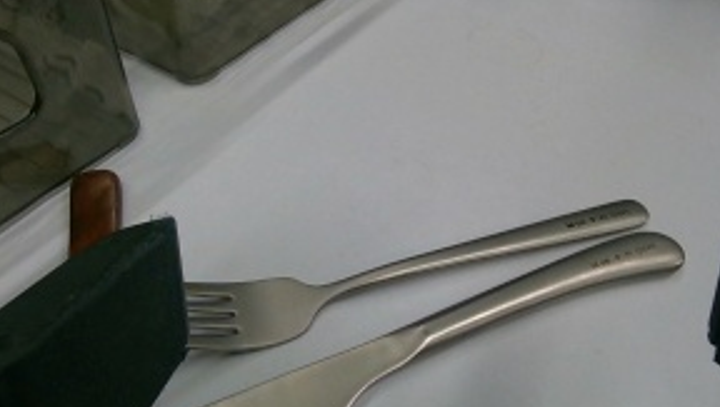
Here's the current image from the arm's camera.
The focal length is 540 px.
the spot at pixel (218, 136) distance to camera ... 0.225 meters
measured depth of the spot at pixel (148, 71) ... 0.250 meters
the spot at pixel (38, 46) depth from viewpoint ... 0.170 meters
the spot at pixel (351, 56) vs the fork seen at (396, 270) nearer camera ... The fork seen at (396, 270)
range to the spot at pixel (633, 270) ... 0.184 meters
